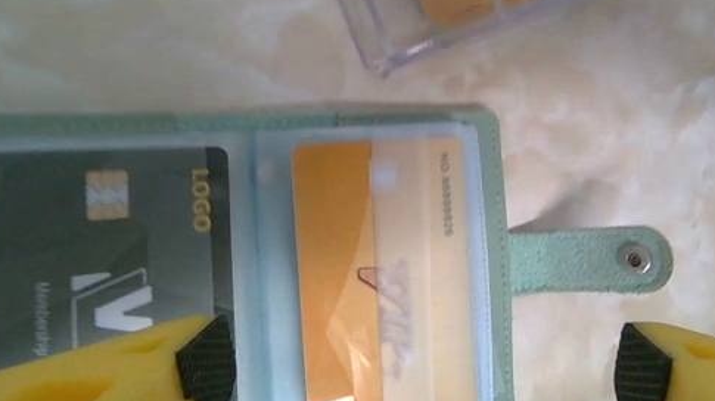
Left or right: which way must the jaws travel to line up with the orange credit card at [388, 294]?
Left
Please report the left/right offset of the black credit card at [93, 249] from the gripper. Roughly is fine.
Left: 7 centimetres
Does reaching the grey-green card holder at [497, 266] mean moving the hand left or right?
Right
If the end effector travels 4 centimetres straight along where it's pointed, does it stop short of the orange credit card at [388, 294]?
Yes
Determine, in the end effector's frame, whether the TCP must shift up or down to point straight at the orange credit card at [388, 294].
Down
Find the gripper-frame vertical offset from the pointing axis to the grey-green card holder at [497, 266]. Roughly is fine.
Down: 5 centimetres
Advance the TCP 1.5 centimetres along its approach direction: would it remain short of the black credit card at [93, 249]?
Yes
